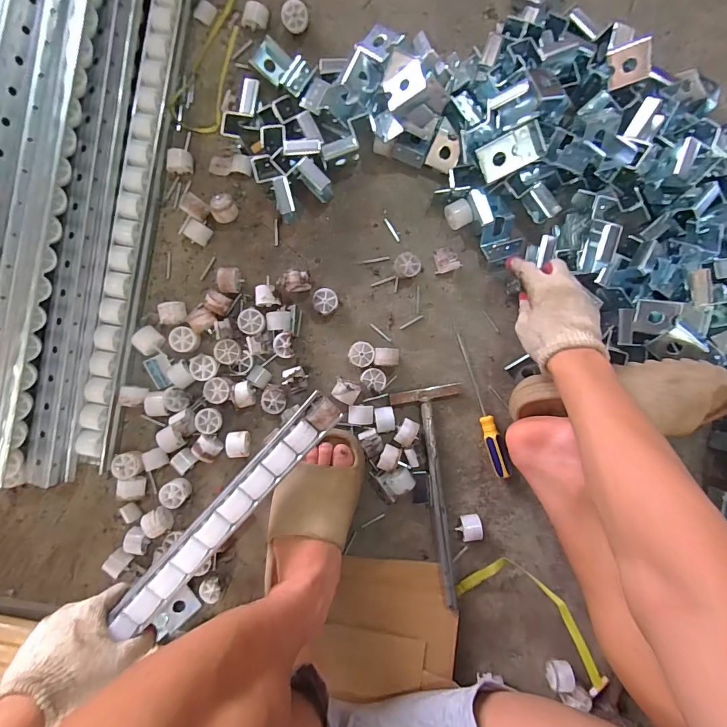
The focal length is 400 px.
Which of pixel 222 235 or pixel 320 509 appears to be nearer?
pixel 320 509

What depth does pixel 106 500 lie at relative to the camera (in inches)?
22.44

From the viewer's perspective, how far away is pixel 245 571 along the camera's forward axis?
571mm

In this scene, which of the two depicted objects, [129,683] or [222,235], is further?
[222,235]

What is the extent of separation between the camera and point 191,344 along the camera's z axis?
54.6 centimetres

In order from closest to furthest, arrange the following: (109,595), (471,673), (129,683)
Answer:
(129,683)
(109,595)
(471,673)

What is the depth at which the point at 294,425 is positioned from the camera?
46.7cm

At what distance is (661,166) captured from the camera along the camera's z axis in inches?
20.40

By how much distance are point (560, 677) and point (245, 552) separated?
46.4cm

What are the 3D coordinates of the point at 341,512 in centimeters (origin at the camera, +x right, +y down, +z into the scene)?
(-2.7, 18.4, 48.9)

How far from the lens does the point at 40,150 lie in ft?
1.485

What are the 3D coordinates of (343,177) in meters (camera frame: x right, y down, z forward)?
(-0.028, -0.266, 0.564)

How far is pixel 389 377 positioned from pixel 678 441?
17.22 inches

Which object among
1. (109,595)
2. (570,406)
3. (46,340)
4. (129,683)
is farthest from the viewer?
(46,340)

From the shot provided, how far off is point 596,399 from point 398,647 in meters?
0.428

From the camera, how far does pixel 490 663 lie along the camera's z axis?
56.5 centimetres

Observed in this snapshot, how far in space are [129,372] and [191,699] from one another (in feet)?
1.434

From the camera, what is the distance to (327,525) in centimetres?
47.7

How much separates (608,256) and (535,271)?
3.67 inches

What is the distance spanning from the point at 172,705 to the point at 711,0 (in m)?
1.036

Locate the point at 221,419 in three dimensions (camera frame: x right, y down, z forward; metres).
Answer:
(-0.198, 0.079, 0.552)

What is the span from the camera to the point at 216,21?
56.4 cm

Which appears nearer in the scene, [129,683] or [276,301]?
[129,683]
